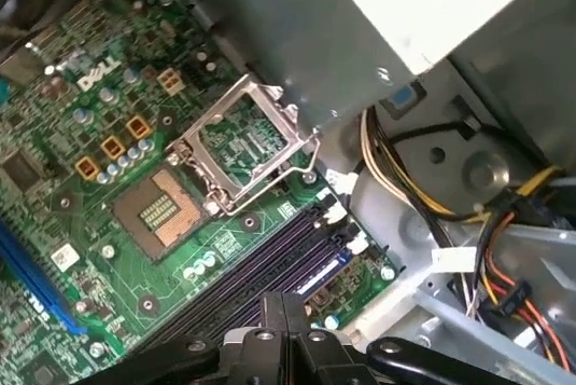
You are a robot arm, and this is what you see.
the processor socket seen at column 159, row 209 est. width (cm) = 4
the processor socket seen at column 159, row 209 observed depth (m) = 0.24
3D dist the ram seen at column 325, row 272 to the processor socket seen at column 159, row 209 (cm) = 10
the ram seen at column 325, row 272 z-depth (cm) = 23
